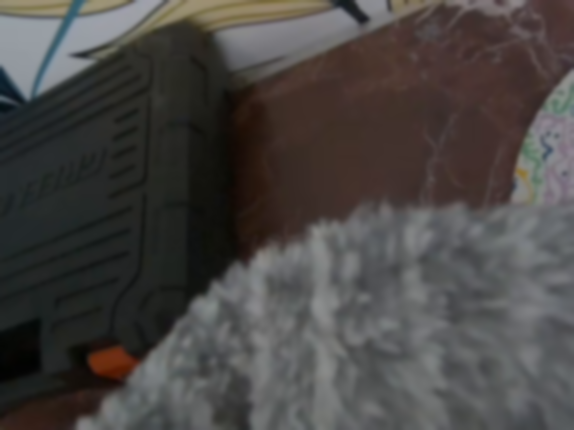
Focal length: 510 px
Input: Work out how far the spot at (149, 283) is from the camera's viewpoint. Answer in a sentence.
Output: Looking through the camera, the spot at (149, 283) is about 34.5 cm away.
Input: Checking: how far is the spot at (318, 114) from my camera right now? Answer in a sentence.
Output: The camera sees the spot at (318, 114) at a depth of 44.0 cm.
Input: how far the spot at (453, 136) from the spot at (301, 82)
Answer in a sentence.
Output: The distance separating the spot at (453, 136) and the spot at (301, 82) is roughly 15.6 cm.
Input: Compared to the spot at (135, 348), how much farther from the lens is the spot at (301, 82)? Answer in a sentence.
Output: From the camera, the spot at (301, 82) is more distant than the spot at (135, 348) by 12.8 cm.
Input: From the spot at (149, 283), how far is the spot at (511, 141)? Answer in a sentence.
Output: distance from the spot at (149, 283) to the spot at (511, 141) is roughly 25.9 cm
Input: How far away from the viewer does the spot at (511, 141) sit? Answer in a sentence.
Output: The spot at (511, 141) lies at roughly 34.3 cm from the camera.
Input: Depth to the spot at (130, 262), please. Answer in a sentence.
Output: The spot at (130, 262) sits 36.3 cm from the camera.
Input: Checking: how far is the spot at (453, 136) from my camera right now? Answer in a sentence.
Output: The depth of the spot at (453, 136) is 36.7 cm.
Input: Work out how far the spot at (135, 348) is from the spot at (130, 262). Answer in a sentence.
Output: The spot at (135, 348) and the spot at (130, 262) are 5.7 cm apart.
